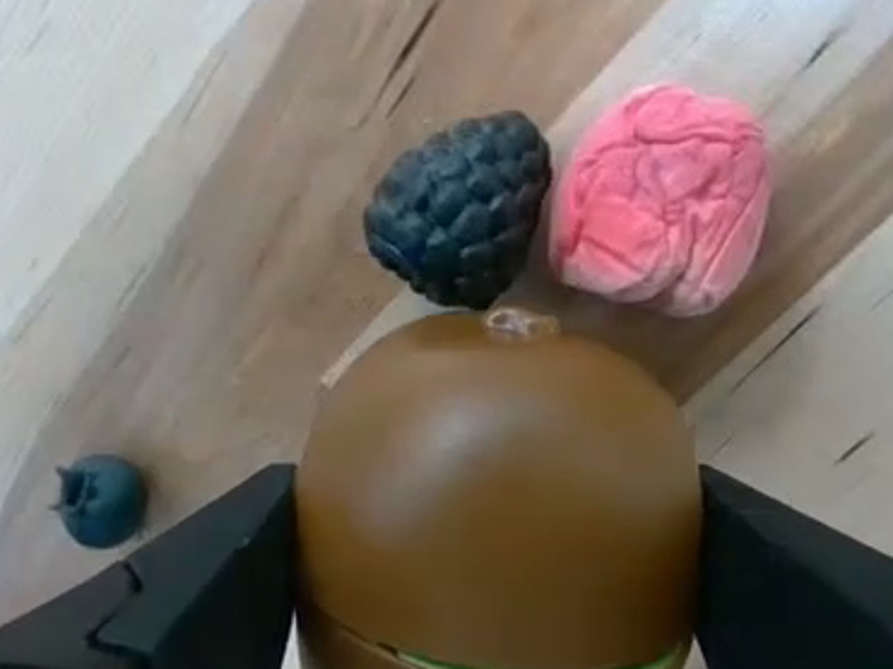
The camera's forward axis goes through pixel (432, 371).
What would the coordinates of the small dark blue berry be in the camera's reference frame (x right, y down, z forward), in centimetres?
(-5.4, 2.2, 12.8)
